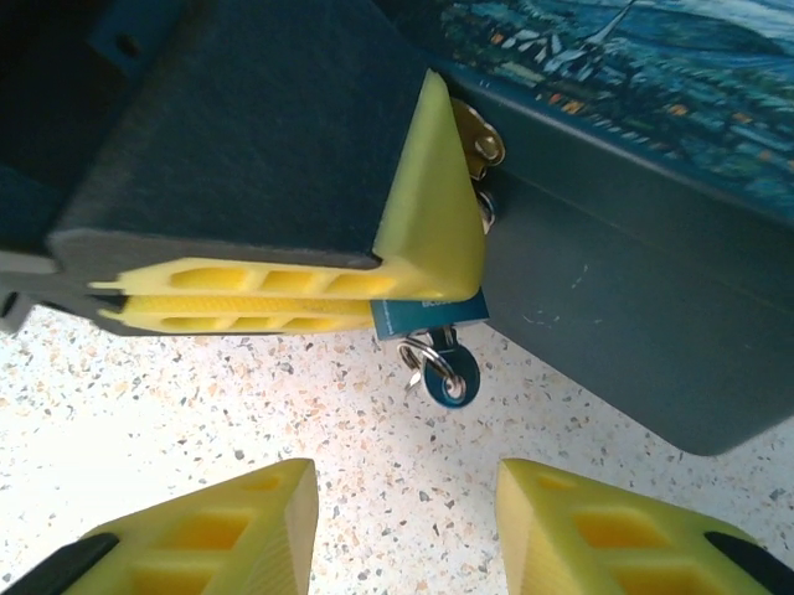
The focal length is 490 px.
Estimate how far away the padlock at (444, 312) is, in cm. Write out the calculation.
Real span ~ 2.3 cm
Endpoints: (375, 321), (486, 308)
Apparent span = sqrt((486 - 375)**2 + (321 - 308)**2) = 112 px
Distance = focal length * real span / apparent span = 490 * 2.3 / 112 = 10.1 cm
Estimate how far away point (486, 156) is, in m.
0.103
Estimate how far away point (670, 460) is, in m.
0.180
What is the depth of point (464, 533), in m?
0.174
